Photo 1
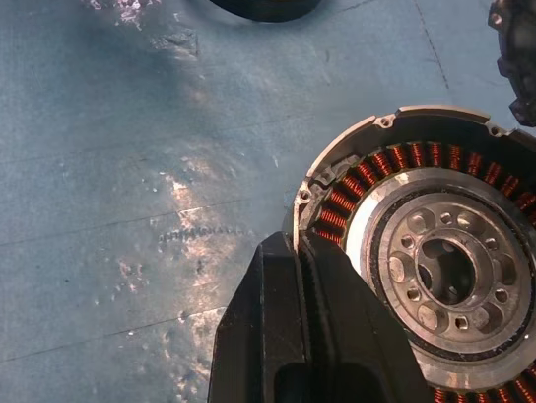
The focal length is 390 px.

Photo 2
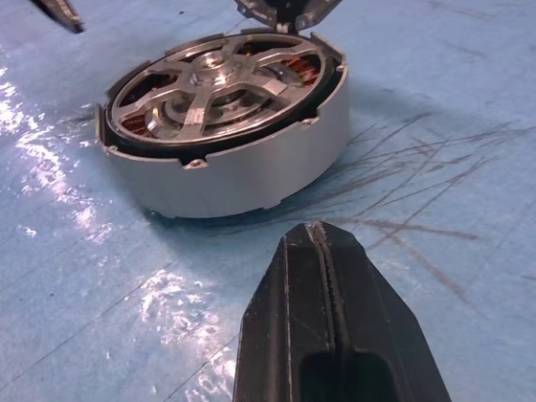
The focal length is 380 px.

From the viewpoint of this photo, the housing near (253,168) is 11 centimetres away.
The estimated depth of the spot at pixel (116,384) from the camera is 10 centimetres.
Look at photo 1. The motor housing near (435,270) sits 12 centimetres from the camera.
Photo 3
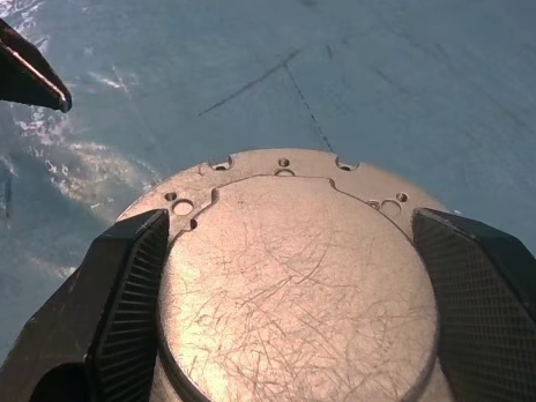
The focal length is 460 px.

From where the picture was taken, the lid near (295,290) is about 9 centimetres away.
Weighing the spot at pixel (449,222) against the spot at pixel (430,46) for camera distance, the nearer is the spot at pixel (449,222).
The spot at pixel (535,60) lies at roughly 22 centimetres from the camera.
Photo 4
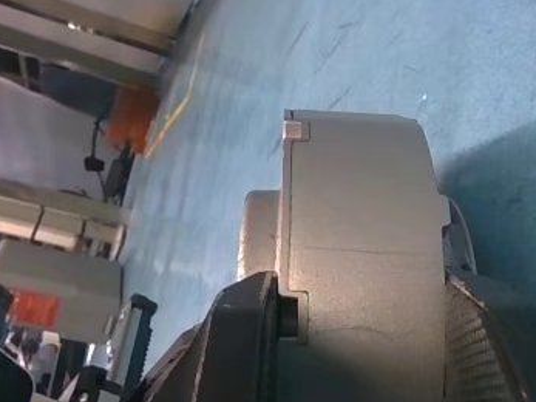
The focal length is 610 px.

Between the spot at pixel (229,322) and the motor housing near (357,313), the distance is 2 centimetres.
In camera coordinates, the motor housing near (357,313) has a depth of 9 centimetres.
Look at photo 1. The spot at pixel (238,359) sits 6 centimetres from the camera.
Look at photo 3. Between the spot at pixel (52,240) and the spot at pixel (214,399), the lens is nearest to the spot at pixel (214,399).
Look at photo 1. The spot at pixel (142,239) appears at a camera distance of 13 centimetres.
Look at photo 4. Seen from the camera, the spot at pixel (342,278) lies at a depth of 9 centimetres.
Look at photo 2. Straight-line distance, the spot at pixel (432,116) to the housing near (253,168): 9 centimetres.
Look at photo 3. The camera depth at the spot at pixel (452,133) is 19 centimetres.
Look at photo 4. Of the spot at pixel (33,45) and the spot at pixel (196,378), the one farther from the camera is the spot at pixel (33,45).
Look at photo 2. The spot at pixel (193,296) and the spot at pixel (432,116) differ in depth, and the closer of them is the spot at pixel (193,296).
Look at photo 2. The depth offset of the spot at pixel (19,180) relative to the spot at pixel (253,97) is 4 centimetres.
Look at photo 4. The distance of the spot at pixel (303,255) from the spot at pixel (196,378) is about 3 centimetres.
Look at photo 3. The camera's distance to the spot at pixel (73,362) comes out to 6 centimetres.
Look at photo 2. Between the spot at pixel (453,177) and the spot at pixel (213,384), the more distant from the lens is the spot at pixel (453,177).
